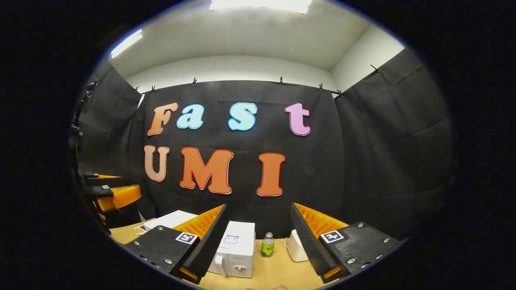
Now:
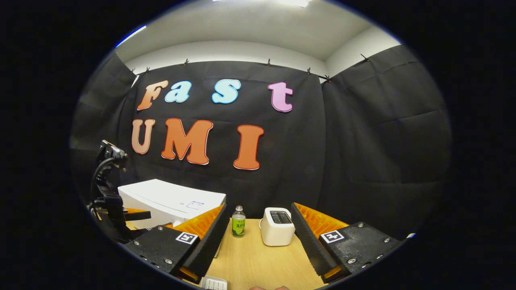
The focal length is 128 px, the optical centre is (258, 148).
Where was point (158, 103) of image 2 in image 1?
[170, 128]
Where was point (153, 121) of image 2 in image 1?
[167, 148]
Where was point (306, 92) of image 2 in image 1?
[321, 110]
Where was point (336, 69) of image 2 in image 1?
[346, 82]
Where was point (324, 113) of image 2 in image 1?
[340, 132]
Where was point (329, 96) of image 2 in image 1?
[343, 113]
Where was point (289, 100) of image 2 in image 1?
[306, 122]
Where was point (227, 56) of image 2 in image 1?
[235, 74]
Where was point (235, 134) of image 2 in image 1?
[256, 163]
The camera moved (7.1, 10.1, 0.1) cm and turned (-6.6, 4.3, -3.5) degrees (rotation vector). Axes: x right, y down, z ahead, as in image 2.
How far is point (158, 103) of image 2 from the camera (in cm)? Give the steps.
Same point in image 1: (170, 128)
Lens distortion: too large to triangulate
Depth: about 65.8 cm
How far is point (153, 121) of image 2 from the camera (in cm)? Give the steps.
Same point in image 1: (167, 148)
Lens distortion: too large to triangulate
Depth: about 64.6 cm
